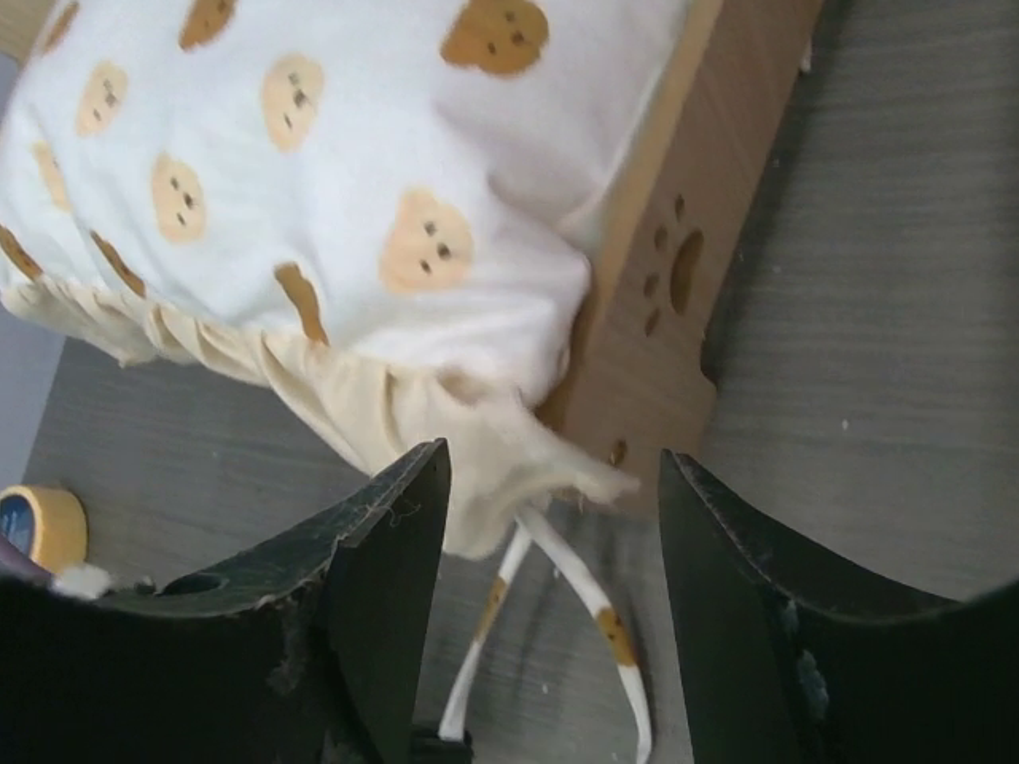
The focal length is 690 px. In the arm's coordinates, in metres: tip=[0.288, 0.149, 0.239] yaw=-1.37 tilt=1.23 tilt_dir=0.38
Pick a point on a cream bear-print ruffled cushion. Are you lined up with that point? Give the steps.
Cream bear-print ruffled cushion: at (300, 183)
Spot straight below the gripper: (769, 539)
Error right in the picture ≈ -0.118 m
Error up in the picture ≈ 0.118 m
Picture right, in the arm's axes = (cos(yaw), sin(yaw)) = (cos(-1.37), sin(-1.37)) = (0.199, -0.980)
Picture up, in the arm's axes = (-sin(yaw), cos(yaw)) = (0.980, 0.199)
Move = error right * picture right + error up * picture up = -0.118 * (0.199, -0.980) + 0.118 * (0.980, 0.199) = (0.092, 0.139) m
Target = tip + move = (0.288, 0.149) + (0.092, 0.139) = (0.380, 0.288) m
Distance to move = sqrt(0.092^2 + 0.139^2) = 0.167 m
Lined up (within 0.02 m)? 0.167 >= 0.02, so no
